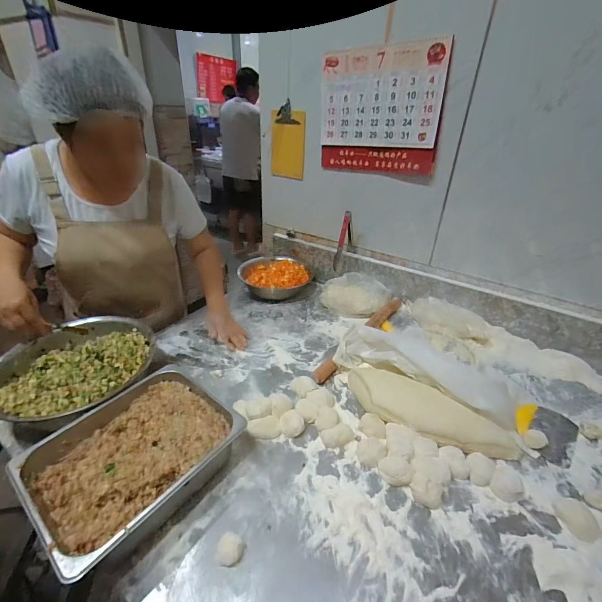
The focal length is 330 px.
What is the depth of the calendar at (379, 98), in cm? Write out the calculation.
Edges: (386, 45), (387, 175)
Actual span ~ 36.8 cm
Apparent span = sqrt((387 - 386)**2 + (175 - 45)**2) = 130 px
Depth = focal length * actual span / apparent span = 330 * 36.8 / 130 = 93.4 cm
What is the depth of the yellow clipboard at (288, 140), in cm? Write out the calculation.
Edges: (288, 99), (286, 178)
Actual span ~ 27.3 cm
Apparent span = sqrt((288 - 286)**2 + (178 - 99)**2) = 79 px
Depth = focal length * actual span / apparent span = 330 * 27.3 / 79 = 114.0 cm
